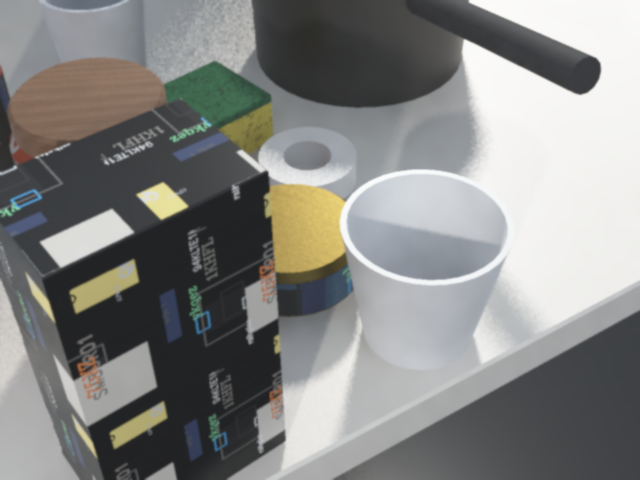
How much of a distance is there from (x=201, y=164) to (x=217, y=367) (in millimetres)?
93

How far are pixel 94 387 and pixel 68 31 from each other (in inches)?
13.00

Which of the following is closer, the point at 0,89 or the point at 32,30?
the point at 0,89

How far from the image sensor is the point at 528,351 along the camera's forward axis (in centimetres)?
50.7

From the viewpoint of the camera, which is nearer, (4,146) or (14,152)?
(14,152)

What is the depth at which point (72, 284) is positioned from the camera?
1.007 feet

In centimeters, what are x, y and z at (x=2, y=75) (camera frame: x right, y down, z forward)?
(-19.1, -9.9, 54.6)

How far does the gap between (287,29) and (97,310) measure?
37.5cm

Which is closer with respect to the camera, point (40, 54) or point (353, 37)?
point (353, 37)

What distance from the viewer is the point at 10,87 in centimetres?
69.7

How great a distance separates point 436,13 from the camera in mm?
586

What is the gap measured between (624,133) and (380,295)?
0.953ft

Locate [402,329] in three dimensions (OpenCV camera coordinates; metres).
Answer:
(0.042, 0.045, 0.460)

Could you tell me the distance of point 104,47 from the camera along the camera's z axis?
607mm

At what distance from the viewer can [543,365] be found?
1622 millimetres

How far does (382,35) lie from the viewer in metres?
0.630

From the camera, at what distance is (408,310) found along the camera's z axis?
1.460 ft
